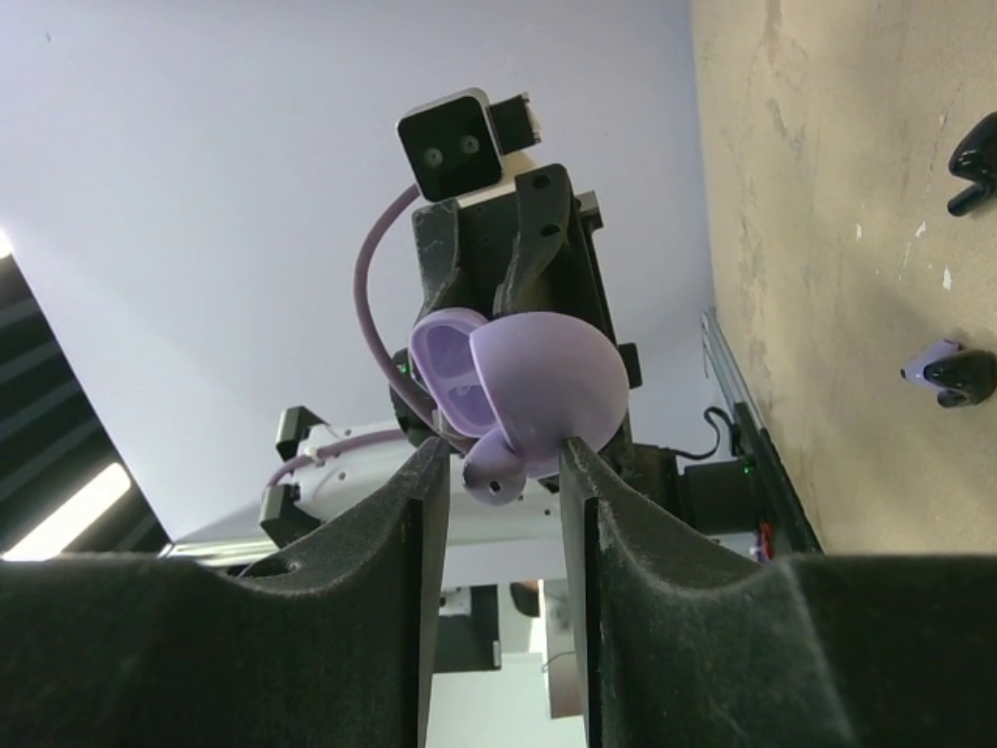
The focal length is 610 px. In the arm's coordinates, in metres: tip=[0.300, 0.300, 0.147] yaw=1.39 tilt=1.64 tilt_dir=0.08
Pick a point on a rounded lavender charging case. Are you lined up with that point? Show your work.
Rounded lavender charging case: at (527, 381)
Going straight down, the gripper lands at: (504, 447)
Error right in the picture: about -0.010 m (measured in the arm's xy plane; from this camera angle, the point appears right of the landing spot)
Error up in the picture: about -0.012 m (measured in the arm's xy plane; from this camera angle, the point appears above the landing spot)
Picture right, in the arm's axes = (cos(yaw), sin(yaw)) = (cos(1.39), sin(1.39)) = (0.180, 0.984)
Picture up, in the arm's axes = (-sin(yaw), cos(yaw)) = (-0.984, 0.180)
Move = error right * picture right + error up * picture up = -0.010 * (0.180, 0.984) + (-0.012) * (-0.984, 0.180) = (0.010, -0.012) m
Goal = tip + move = (0.300, 0.300) + (0.010, -0.012) = (0.310, 0.288) m
Length of the move = sqrt(0.010^2 + (-0.012)^2) = 0.016 m
Lined up (within 0.02 m)? 0.016 < 0.02, so yes
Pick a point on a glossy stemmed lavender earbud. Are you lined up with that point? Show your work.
Glossy stemmed lavender earbud: at (960, 374)
Going straight down, the gripper lands at: (504, 447)
Error right in the picture: about 0.051 m
Error up in the picture: about -0.027 m (measured in the arm's xy plane; from this camera angle, the point appears above the landing spot)
Picture right, in the arm's axes = (cos(yaw), sin(yaw)) = (cos(1.39), sin(1.39)) = (0.180, 0.984)
Picture up, in the arm's axes = (-sin(yaw), cos(yaw)) = (-0.984, 0.180)
Move = error right * picture right + error up * picture up = 0.051 * (0.180, 0.984) + (-0.027) * (-0.984, 0.180) = (0.036, 0.045) m
Goal = tip + move = (0.300, 0.300) + (0.036, 0.045) = (0.336, 0.345) m
Length of the move = sqrt(0.036^2 + 0.045^2) = 0.058 m
Lined up (within 0.02 m)? 0.058 >= 0.02, so no
